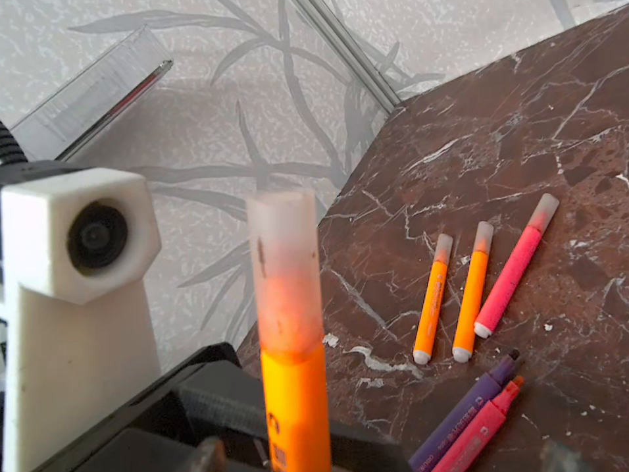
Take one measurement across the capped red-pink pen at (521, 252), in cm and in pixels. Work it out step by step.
Real size ~ 13.4 cm
Endpoints: (479, 336), (551, 195)
Size in the image = sqrt((551 - 479)**2 + (336 - 195)**2) = 158 px
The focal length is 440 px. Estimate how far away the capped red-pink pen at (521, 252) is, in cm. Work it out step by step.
Distance = focal length * real size / size in the image = 440 * 13.4 / 158 = 37.3 cm
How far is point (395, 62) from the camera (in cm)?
86.3
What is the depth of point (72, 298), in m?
0.12
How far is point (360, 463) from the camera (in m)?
0.12
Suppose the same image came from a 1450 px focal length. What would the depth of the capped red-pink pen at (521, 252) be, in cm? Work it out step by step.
Distance = focal length * real size / size in the image = 1450 * 13.4 / 158 = 123.0 cm
